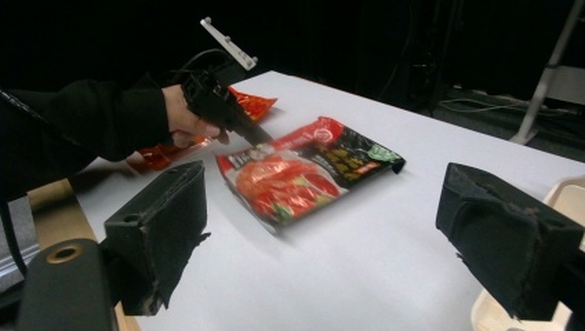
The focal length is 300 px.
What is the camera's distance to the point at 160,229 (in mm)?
68

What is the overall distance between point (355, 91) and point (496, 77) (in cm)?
102.7

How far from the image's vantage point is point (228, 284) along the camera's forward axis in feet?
0.905

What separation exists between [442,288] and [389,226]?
3.07 inches

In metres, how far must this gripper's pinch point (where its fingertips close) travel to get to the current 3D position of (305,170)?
0.252

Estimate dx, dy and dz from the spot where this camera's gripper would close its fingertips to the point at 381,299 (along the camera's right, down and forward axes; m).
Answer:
(0.067, 0.108, 0.141)

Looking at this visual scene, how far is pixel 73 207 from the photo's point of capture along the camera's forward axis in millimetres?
389

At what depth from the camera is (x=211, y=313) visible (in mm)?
254

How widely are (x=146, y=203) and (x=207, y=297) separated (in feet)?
0.755

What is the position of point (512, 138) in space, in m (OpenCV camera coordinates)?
(1.145, -0.137, 1.544)

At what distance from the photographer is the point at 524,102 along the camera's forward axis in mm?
1873

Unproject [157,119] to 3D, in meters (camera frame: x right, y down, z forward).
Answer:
(-0.161, -0.055, 0.360)

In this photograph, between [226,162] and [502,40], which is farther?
[502,40]

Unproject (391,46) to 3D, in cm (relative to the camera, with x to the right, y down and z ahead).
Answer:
(51.4, -61.6, 154.8)

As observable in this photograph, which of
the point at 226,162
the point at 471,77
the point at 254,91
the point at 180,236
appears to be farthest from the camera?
the point at 471,77

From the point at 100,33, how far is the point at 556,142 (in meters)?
2.085

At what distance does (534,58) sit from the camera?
174.6cm

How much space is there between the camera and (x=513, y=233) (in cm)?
6.7

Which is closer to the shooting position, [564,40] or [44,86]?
[44,86]

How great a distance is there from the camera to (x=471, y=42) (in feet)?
6.337

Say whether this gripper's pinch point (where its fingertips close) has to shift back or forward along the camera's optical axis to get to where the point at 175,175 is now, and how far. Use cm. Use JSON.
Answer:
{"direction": "back", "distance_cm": 2.9}

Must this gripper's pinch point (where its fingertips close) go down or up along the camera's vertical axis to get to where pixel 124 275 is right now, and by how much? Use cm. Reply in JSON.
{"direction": "down", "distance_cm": 1.8}

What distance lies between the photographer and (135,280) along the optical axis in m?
0.066

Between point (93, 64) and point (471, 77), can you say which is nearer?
point (93, 64)

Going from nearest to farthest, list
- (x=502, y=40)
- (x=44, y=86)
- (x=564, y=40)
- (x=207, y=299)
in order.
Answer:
(x=207, y=299), (x=44, y=86), (x=564, y=40), (x=502, y=40)

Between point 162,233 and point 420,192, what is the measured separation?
0.344 meters

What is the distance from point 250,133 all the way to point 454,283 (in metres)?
0.283
